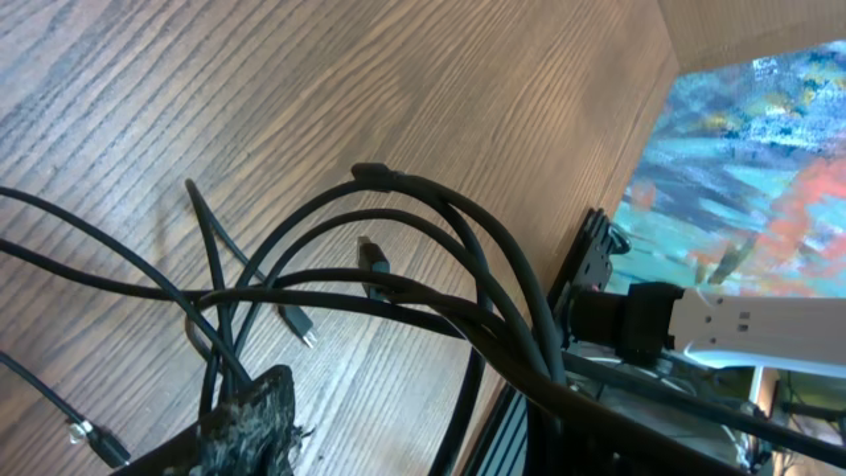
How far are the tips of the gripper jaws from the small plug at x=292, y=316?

0.25 m.

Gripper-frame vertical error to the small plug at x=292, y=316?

Down by 0.12 m.

